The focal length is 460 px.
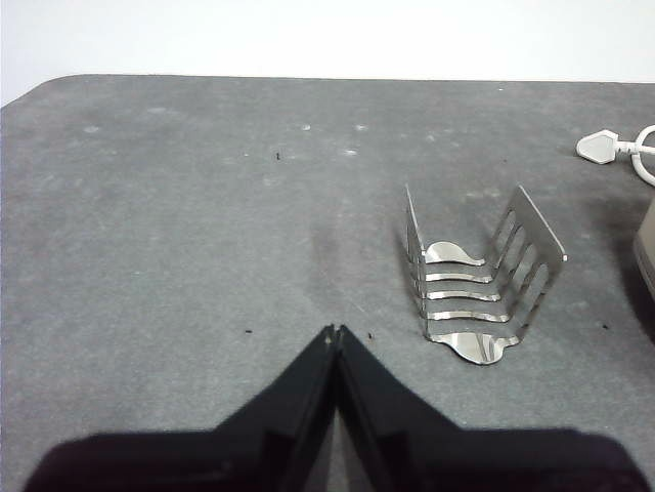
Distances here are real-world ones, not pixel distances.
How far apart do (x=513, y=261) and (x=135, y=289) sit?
10.42 inches

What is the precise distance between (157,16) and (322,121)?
304mm

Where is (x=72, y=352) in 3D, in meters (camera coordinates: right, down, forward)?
(-0.148, 0.059, 0.263)

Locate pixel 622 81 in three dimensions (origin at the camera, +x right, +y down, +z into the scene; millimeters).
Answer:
(451, -259, 732)

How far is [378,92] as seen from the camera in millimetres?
659

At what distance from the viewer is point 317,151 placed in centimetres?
49.5

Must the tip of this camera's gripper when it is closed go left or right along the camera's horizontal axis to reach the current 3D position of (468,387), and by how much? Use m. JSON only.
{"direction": "right", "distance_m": 0.070}

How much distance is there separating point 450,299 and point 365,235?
91 mm

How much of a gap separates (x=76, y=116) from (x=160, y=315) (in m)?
0.390

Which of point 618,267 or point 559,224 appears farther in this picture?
point 559,224

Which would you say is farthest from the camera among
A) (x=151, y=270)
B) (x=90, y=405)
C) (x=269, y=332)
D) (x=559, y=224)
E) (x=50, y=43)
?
(x=50, y=43)

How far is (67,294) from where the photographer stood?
301mm

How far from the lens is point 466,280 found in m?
0.321

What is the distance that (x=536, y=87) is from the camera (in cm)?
69.5

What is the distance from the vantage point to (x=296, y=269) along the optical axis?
1.077 ft

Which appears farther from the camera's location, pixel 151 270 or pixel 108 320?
pixel 151 270

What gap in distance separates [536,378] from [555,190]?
9.34 inches

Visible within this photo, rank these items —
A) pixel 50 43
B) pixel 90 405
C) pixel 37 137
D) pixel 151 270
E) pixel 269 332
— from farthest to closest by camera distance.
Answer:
pixel 50 43, pixel 37 137, pixel 151 270, pixel 269 332, pixel 90 405

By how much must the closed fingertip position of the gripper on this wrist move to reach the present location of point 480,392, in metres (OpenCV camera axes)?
(0.076, 0.047, 0.124)

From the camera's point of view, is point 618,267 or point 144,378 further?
point 618,267

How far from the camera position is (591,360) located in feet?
0.877

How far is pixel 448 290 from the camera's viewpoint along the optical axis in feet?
1.023

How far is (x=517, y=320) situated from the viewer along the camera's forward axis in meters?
0.291

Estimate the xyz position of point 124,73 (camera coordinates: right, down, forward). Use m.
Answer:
(-0.316, -0.260, 0.700)

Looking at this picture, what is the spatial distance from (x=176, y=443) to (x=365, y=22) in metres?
0.707

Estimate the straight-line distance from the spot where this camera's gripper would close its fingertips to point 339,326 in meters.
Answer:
0.160

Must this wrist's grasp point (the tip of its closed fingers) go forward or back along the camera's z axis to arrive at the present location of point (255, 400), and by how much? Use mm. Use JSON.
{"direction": "back", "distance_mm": 34}
